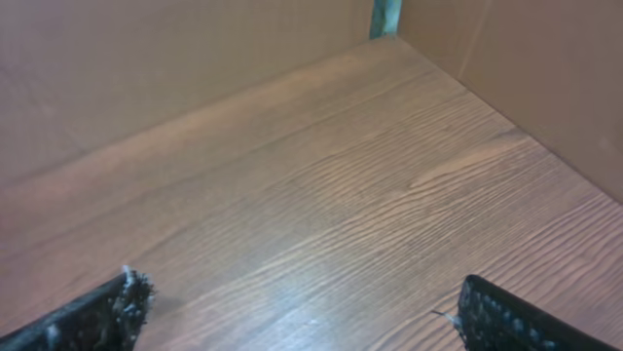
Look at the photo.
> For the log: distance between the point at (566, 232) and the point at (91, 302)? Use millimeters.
579 mm
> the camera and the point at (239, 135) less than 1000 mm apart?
yes
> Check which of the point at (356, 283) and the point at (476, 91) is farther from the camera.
the point at (476, 91)
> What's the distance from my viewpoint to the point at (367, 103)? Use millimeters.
636 mm
